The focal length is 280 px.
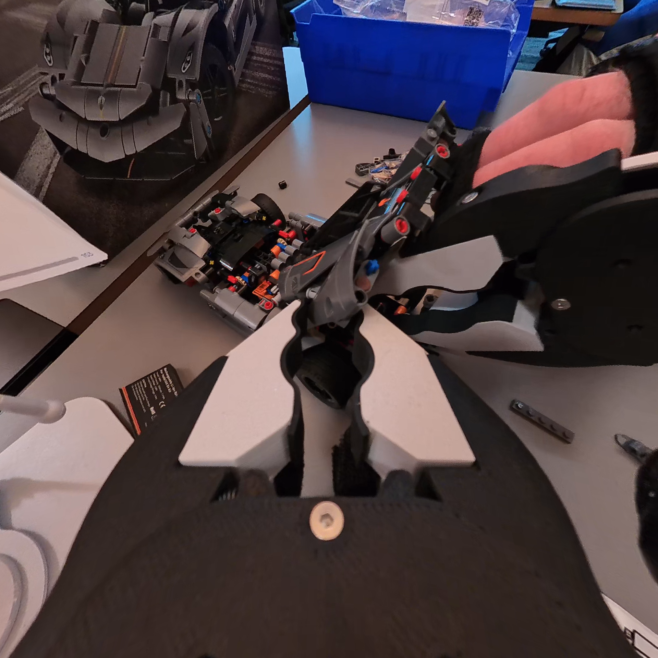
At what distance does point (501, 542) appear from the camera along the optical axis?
0.047 metres

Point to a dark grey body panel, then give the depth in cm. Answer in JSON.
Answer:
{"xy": [355, 249], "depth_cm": 10.7}

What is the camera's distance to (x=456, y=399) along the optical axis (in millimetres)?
78

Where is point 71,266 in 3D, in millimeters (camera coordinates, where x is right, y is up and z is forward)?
(-118, 29, 126)

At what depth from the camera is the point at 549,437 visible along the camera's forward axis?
19.4cm

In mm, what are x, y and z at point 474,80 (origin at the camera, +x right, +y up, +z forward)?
(181, 309, 343)

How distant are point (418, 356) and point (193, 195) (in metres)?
0.374

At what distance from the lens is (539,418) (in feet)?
0.646

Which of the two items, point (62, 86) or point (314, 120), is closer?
point (62, 86)

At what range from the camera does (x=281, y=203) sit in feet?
1.101

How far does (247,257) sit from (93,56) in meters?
0.203

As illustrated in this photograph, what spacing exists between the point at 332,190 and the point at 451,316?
25.5 cm

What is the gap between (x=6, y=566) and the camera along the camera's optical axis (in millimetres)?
164

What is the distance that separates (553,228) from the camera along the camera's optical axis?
0.087 meters

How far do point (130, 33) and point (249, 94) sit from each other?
0.524 feet

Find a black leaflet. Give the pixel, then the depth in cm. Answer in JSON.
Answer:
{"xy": [153, 391], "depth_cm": 21.3}

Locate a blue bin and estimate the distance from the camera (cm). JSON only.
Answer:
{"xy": [399, 67], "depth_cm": 36.6}

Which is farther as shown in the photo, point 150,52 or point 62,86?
point 150,52

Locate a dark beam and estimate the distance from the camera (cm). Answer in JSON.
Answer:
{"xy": [541, 419], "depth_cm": 19.4}

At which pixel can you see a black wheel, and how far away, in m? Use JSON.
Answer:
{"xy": [327, 377], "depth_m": 0.178}

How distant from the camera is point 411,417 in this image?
0.238 ft

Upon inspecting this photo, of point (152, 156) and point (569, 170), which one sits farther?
point (152, 156)

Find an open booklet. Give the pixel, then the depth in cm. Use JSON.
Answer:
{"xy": [39, 242], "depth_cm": 12.4}
